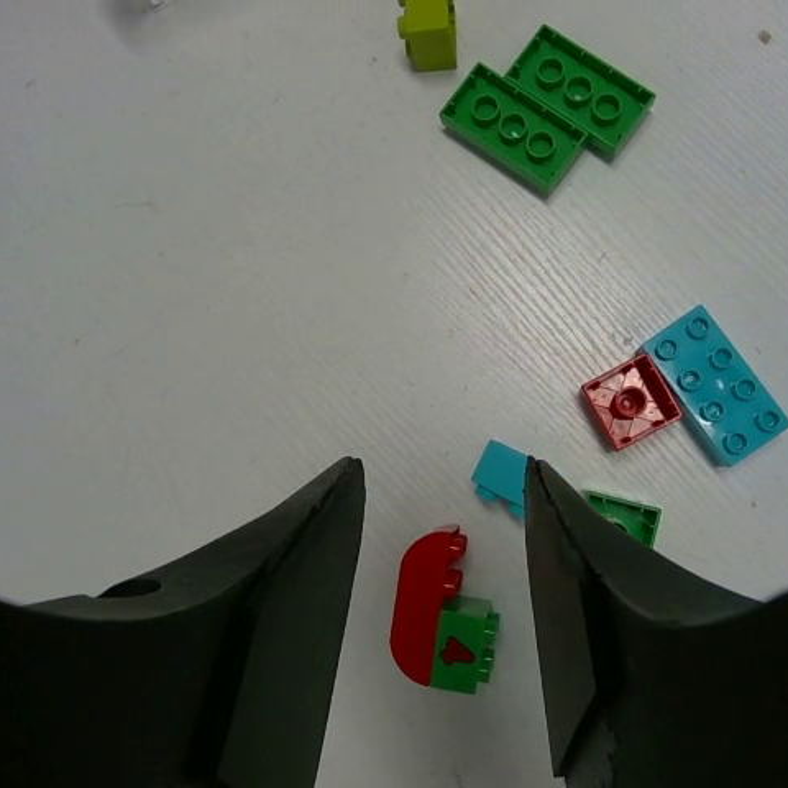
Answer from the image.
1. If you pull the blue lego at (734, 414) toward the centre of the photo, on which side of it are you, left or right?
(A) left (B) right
A
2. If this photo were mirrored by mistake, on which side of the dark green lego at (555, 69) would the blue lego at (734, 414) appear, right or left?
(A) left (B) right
A
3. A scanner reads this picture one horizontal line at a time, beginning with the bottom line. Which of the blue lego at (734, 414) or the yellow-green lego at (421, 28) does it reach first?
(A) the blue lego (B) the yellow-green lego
A
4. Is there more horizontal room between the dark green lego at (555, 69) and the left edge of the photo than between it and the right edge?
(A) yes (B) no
A
